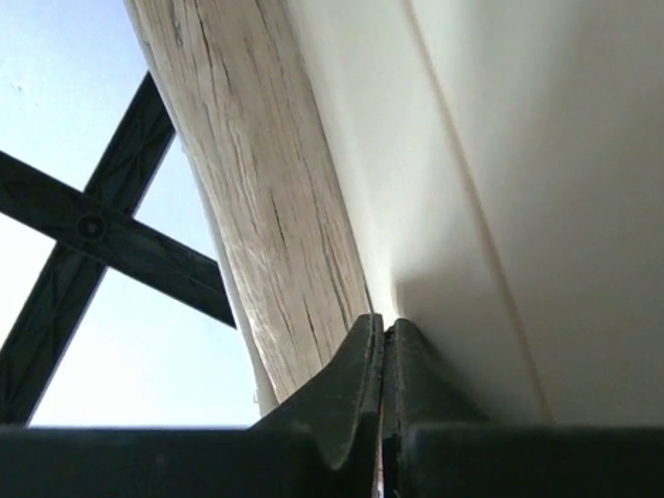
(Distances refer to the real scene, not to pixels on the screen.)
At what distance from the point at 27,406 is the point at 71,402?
290 mm

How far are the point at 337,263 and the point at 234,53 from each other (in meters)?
0.066

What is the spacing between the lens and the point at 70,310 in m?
0.321

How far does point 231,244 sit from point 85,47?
0.346m

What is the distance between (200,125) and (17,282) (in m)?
0.409

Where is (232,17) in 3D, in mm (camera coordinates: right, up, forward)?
(-27, 65, 176)

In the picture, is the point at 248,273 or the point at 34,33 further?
the point at 34,33

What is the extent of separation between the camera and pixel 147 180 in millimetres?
322

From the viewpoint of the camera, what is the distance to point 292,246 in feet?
0.585

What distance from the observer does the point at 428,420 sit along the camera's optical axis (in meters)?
0.082

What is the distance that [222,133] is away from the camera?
0.178 m

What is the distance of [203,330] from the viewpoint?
59.0 cm

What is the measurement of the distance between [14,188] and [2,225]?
0.716ft

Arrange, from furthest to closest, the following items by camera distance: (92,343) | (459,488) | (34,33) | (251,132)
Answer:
(92,343), (34,33), (251,132), (459,488)

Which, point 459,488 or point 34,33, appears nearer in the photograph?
point 459,488

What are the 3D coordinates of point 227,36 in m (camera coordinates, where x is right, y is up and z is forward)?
(-0.029, 0.060, 0.176)

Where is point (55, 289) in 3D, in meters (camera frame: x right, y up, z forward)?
(-0.136, -0.020, 0.319)

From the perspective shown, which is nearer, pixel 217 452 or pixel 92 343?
pixel 217 452

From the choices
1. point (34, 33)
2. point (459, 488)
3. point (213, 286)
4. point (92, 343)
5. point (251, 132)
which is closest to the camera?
point (459, 488)

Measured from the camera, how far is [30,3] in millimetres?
439

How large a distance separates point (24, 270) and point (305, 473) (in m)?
0.539

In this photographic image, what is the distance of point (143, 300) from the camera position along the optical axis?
0.559m

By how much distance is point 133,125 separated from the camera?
32.6 centimetres
